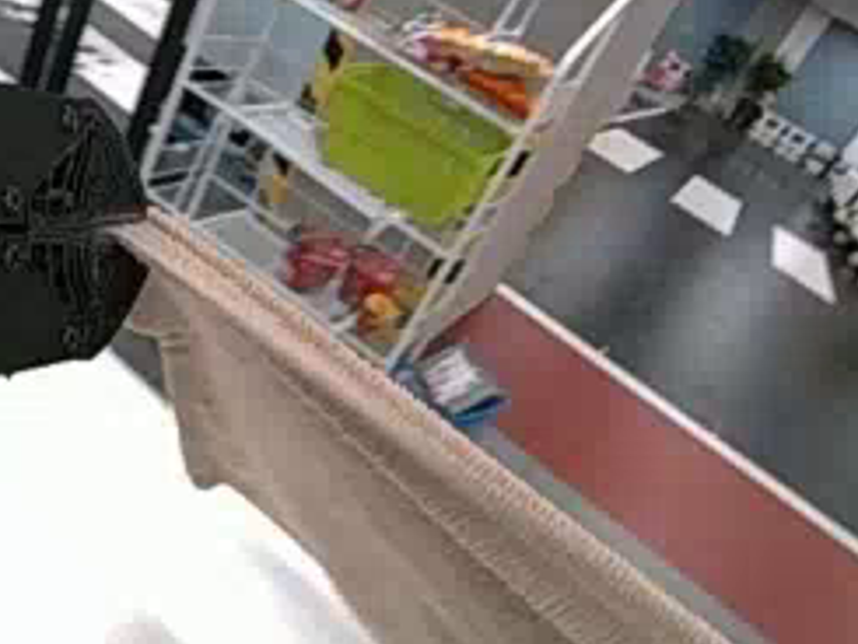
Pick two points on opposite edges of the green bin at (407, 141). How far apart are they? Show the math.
Physical size ≈ 34.5 cm
Opposite edges: (333, 97), (482, 190)
Size in pixels = √((482 - 333)² + (190 - 97)²) = 176 px
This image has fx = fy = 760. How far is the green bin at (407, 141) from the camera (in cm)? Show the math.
Depth = focal length · physical size / size in pixels = 760 · 34.5 / 176 = 149.0 cm
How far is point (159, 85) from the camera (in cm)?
200.7
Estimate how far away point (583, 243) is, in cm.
423.0
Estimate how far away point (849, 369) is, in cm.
450.6
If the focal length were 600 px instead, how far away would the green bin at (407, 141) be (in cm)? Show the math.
Depth = focal length · physical size / size in pixels = 600 · 34.5 / 176 = 117.6 cm
